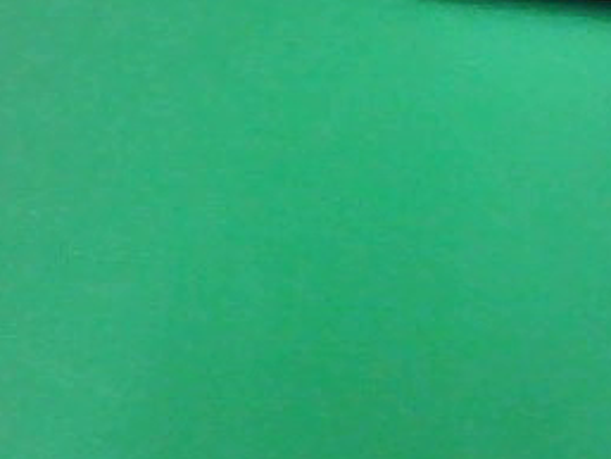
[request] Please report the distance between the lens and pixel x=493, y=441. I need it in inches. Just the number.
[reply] 16.3
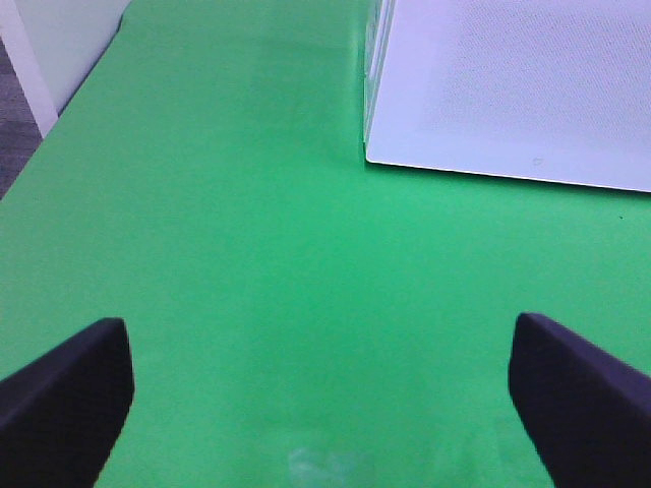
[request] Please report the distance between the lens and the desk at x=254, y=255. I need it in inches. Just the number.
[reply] 18.4
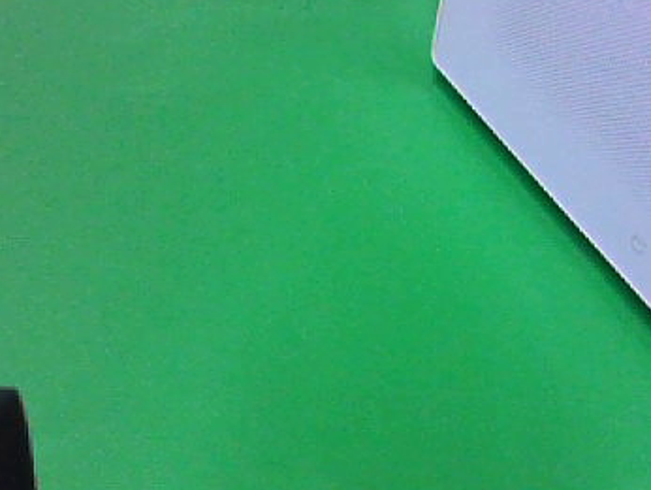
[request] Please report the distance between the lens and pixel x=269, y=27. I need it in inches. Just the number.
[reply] 22.3
